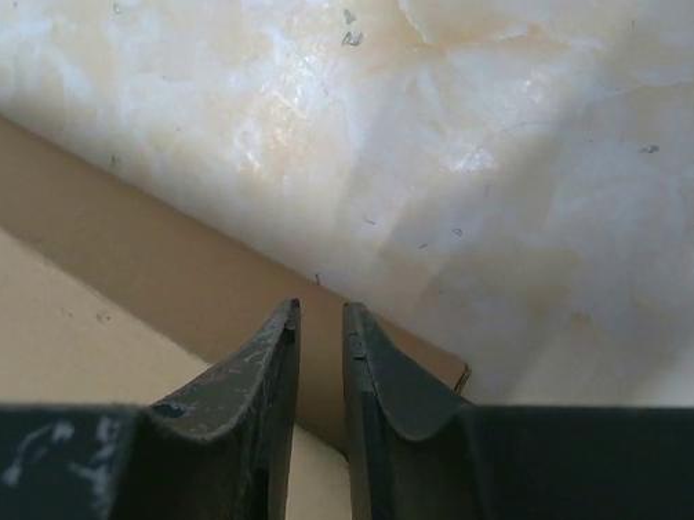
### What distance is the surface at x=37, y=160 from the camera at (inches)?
8.5 in

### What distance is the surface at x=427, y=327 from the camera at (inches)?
7.1 in

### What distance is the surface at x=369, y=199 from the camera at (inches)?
6.8 in

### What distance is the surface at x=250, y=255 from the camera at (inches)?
7.8 in

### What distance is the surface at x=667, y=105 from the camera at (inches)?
5.1 in

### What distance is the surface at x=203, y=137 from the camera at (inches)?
7.7 in

